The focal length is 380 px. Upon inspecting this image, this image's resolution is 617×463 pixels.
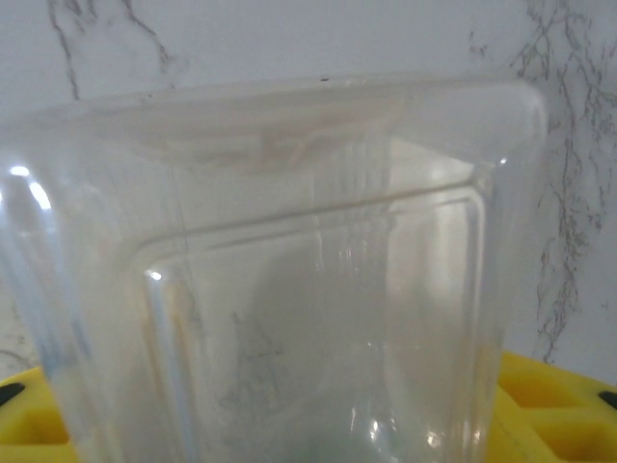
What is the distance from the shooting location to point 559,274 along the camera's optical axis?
0.466 feet

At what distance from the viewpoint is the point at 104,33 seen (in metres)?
0.078

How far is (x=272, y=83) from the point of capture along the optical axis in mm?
91

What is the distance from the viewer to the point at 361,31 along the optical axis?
0.095 metres

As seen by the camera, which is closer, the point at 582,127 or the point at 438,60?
the point at 438,60

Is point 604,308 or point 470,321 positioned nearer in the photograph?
point 470,321

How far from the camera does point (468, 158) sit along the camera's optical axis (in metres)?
0.122

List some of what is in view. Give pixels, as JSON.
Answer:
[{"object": "small clear green-capped bottle", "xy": [308, 242]}]

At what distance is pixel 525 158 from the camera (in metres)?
0.123

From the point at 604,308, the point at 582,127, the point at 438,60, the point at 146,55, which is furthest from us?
the point at 604,308

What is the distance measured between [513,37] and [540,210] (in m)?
0.058

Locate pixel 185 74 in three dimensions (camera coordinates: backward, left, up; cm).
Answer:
(-8.5, 2.7, 3.5)

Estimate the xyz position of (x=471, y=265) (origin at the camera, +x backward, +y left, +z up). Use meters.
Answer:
(-0.132, -0.058, -0.013)

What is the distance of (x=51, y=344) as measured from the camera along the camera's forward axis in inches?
3.59

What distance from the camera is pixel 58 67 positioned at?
0.252ft

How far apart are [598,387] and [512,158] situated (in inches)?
3.14

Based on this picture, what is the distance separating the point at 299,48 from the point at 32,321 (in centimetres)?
9.1

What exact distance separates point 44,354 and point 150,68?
0.073m
